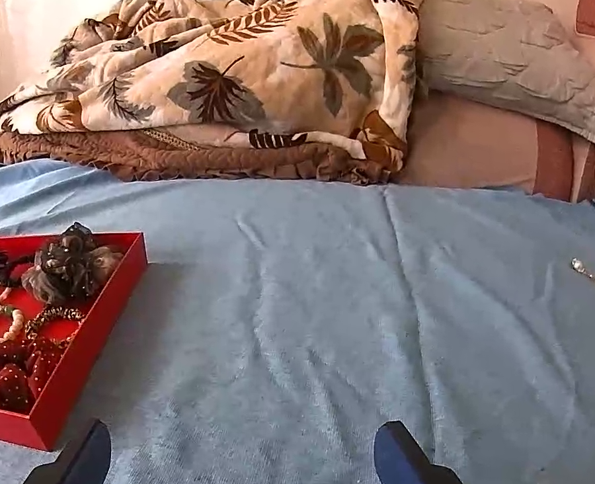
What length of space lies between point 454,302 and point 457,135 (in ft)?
1.216

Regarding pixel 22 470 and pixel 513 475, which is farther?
pixel 513 475

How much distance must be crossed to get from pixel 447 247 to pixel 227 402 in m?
0.302

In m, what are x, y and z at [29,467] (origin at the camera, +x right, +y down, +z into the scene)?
(-0.157, 0.129, 0.174)

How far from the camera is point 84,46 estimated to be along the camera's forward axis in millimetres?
765

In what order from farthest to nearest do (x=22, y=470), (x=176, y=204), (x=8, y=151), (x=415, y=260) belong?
(x=8, y=151) → (x=176, y=204) → (x=415, y=260) → (x=22, y=470)

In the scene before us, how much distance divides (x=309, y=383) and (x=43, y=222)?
1.390 feet

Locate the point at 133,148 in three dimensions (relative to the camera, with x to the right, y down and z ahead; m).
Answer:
(-0.262, -0.162, 0.620)

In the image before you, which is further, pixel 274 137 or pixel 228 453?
pixel 274 137

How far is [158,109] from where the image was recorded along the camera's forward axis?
0.564 meters

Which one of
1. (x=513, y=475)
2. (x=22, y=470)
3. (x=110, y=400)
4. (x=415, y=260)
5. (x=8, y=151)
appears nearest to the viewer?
(x=22, y=470)

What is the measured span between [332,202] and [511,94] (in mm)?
359

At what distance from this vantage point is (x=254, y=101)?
1.822 ft

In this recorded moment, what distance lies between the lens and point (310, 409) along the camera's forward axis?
9.45 inches

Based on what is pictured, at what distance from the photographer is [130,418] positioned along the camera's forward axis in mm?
220

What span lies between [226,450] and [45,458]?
0.113 m

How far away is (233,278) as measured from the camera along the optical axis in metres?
0.370

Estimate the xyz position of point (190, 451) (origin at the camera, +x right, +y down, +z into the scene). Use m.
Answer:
(-0.060, 0.118, 0.202)

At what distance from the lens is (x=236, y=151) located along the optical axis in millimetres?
600

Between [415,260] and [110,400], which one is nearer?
[110,400]

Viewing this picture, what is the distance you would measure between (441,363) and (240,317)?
16.3cm

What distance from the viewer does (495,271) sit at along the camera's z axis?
1.293 ft

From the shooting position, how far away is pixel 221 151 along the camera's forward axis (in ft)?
1.969
